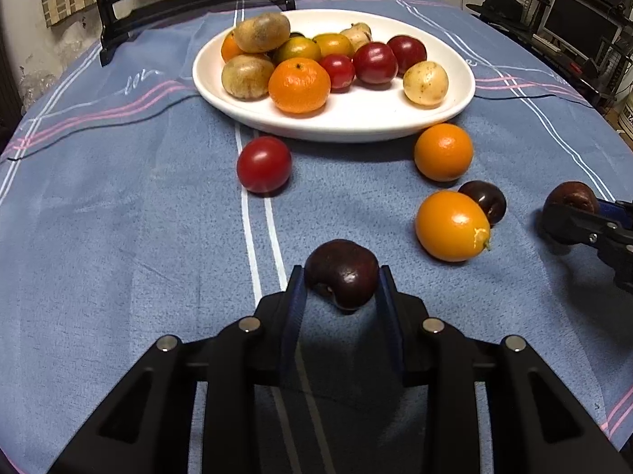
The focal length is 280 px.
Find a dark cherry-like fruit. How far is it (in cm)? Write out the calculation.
Location: (342, 270)
Edge pixels: (312, 252), (374, 293)
Size in pixels = sqrt((374 - 312)^2 + (293 - 252)^2) = 74 px
Real size: about 3.0 cm
Depth = focal length * real size / size in pixels = 280 * 3.0 / 74 = 11.4 cm
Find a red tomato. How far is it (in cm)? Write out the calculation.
Location: (264, 164)
Edge pixels: (264, 136), (264, 195)
Size in pixels = 195 - 136 = 59 px
Real size: about 3.3 cm
Depth = focal length * real size / size in pixels = 280 * 3.3 / 59 = 15.7 cm
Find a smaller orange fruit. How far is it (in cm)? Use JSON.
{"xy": [452, 226], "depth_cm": 12.0}
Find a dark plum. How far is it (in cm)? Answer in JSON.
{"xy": [483, 200], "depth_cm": 14.0}
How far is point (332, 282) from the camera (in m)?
0.106
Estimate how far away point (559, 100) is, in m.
0.272
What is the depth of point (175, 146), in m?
0.176
